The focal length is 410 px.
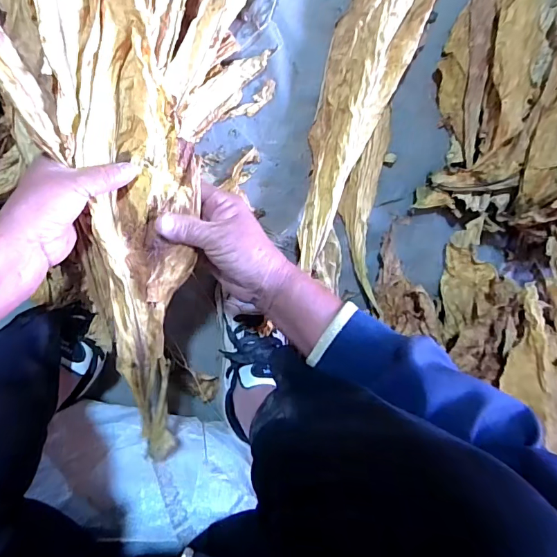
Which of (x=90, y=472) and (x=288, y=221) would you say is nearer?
(x=90, y=472)

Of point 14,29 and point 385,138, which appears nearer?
point 14,29

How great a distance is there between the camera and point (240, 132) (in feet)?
1.686

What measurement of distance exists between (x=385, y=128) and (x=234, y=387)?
375mm

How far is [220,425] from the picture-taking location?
56.5 cm

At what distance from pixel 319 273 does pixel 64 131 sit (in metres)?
0.352

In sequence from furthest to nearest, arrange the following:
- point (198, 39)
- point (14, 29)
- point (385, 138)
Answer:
point (385, 138), point (198, 39), point (14, 29)

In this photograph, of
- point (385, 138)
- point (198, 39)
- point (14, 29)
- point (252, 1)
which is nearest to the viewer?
point (14, 29)

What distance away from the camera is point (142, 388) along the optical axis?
0.390 meters

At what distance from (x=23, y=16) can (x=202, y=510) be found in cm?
48.1

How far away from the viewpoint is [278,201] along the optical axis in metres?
0.552

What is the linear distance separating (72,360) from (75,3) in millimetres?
360

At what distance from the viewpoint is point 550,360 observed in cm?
51.3

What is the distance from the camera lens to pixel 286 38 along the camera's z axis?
0.489m

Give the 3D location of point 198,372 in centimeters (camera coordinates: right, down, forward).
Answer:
(-11.4, 12.7, 59.2)

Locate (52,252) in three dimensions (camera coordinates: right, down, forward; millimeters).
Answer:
(-187, -21, 322)

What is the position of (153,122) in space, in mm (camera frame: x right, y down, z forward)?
(-112, -139, 342)

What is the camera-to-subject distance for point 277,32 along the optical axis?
1.574 feet

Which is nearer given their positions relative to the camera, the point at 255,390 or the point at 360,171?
the point at 255,390

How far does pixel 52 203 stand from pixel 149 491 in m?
0.299

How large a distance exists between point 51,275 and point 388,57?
1.619 ft

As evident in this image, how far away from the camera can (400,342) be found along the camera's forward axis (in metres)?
0.351

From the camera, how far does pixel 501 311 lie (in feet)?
1.760
